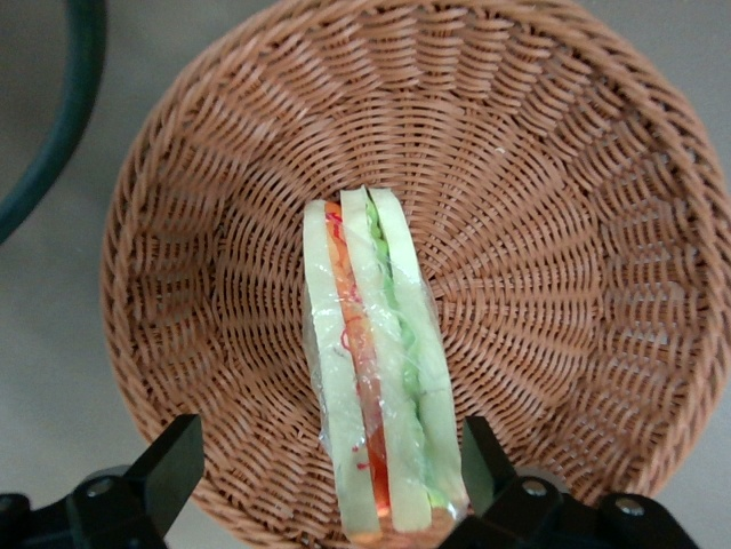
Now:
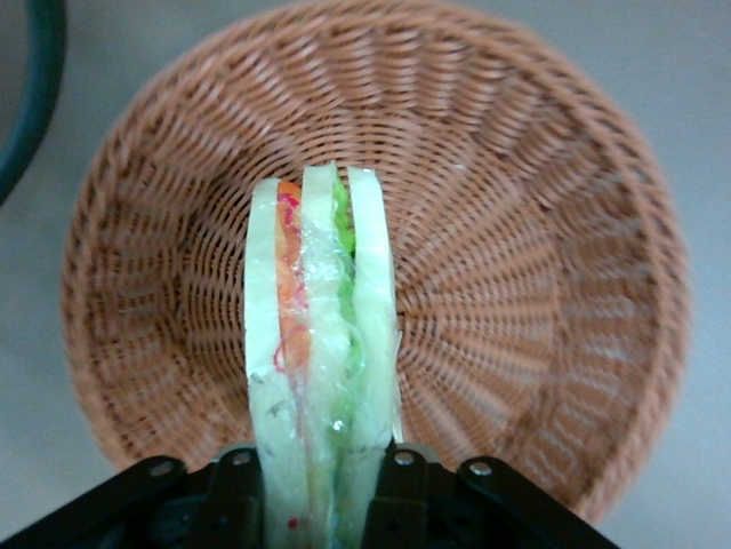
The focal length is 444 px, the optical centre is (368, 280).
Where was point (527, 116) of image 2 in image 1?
[573, 96]
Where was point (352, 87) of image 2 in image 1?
[393, 68]
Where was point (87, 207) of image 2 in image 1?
[128, 191]
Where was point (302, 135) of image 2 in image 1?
[339, 118]
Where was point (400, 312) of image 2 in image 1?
[439, 298]
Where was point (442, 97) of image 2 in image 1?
[484, 78]
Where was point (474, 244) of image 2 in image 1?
[515, 228]
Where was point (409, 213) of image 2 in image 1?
[449, 197]
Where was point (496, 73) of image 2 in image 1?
[544, 52]
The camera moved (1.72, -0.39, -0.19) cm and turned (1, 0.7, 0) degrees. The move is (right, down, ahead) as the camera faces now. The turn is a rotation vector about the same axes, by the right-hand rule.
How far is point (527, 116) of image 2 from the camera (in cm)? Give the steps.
Same point in image 1: (573, 96)
Lens distortion: small
Corrected for the turn = (573, 96) rotated by (-1, -0.7, 0) degrees = (565, 106)
Disparity in x = 565 − 527 = 38 px
Pixels from centre = 565 − 368 = 197 px
Depth = (focal length × move right − pixels from centre × move ahead) ÷ disparity = (444 × 1.72 − 197 × (-0.19)) ÷ 38 = (763.68 − (-37.43)) ÷ 38 = 801.11 ÷ 38 = 21.1 cm
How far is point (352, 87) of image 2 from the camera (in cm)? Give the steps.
Same point in image 1: (393, 68)
Lens distortion: small
Corrected for the turn = (393, 68) rotated by (-1, -0.7, 0) degrees = (387, 78)
Disparity in x = 387 − 352 = 35 px
Pixels from centre = 387 − 368 = 19 px
Depth = (focal length × move right − pixels from centre × move ahead) ÷ disparity = (444 × 1.72 − 19 × (-0.19)) ÷ 35 = (763.68 − (-3.61)) ÷ 35 = 767.29 ÷ 35 = 21.9 cm
